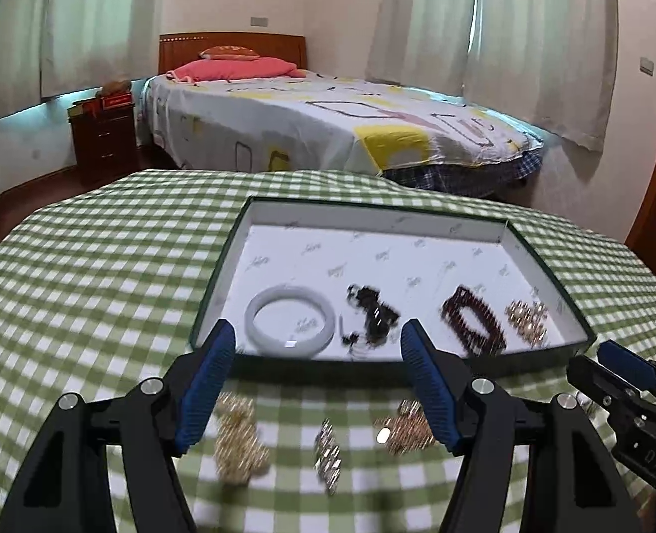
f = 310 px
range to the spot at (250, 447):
13.9 cm.
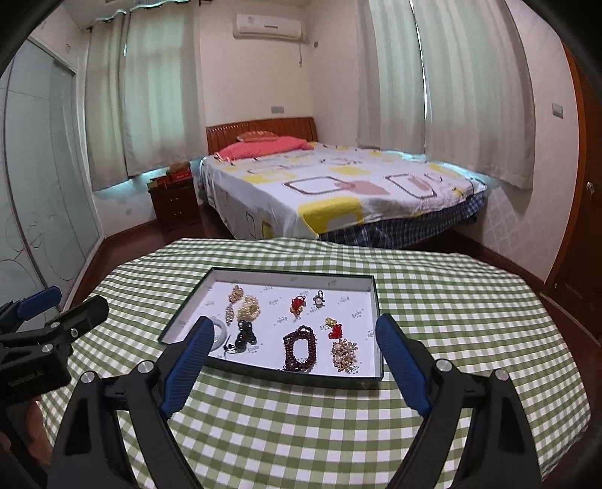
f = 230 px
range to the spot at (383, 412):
21.9 cm.
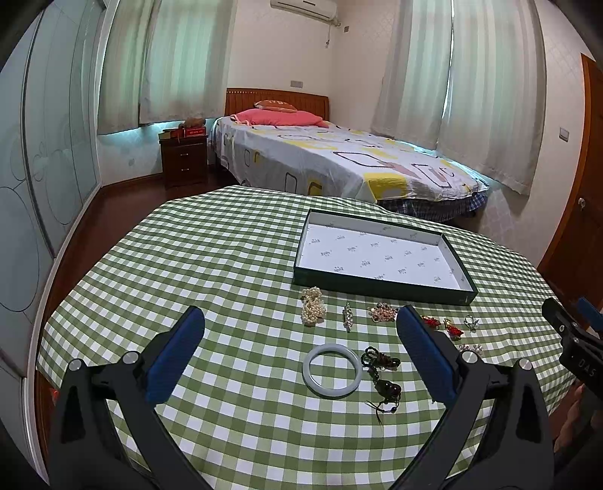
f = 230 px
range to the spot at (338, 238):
47.6 cm.
